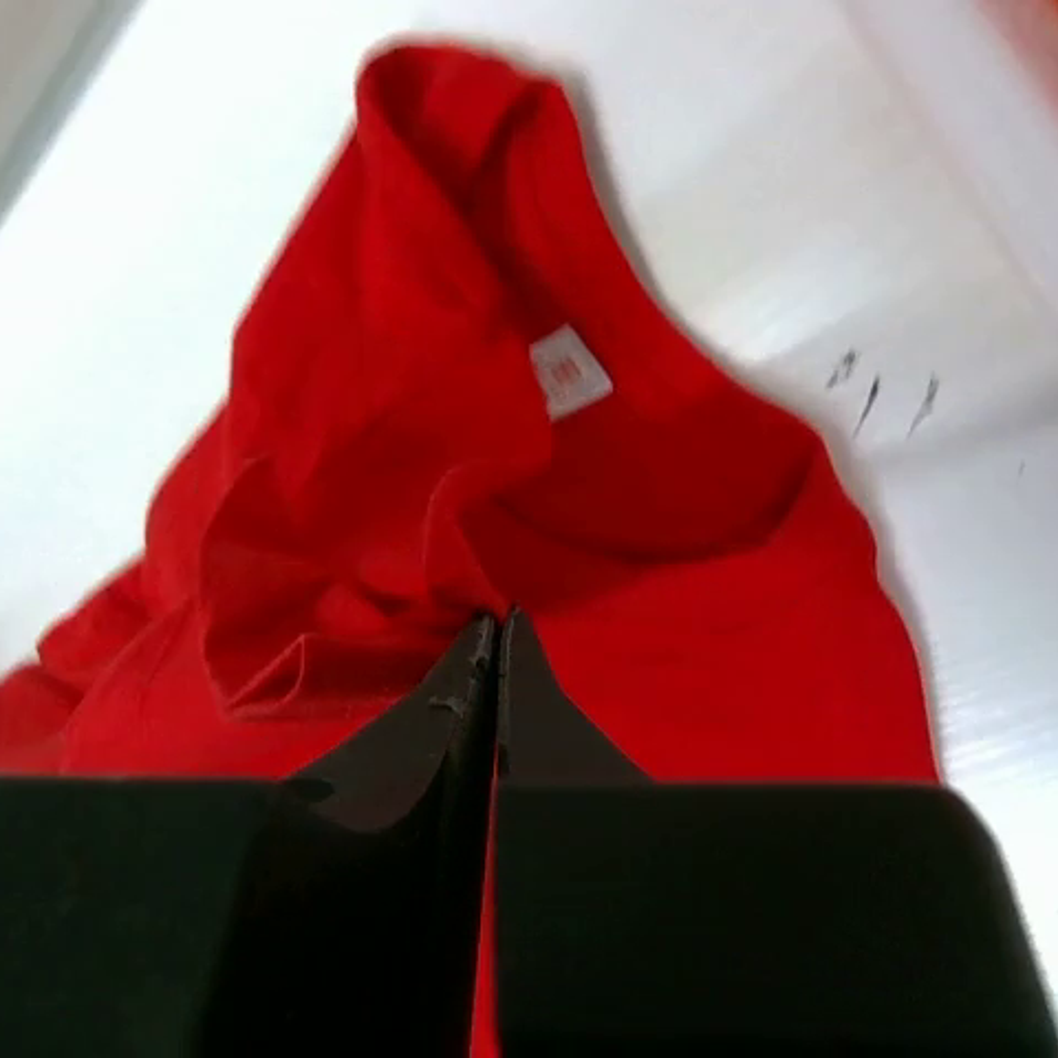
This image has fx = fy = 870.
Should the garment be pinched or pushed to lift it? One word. Pinched
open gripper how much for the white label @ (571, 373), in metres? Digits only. 0.018
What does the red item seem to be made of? It seems to be made of soft fabric.
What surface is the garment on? It is on a white surface with a few dark marks.
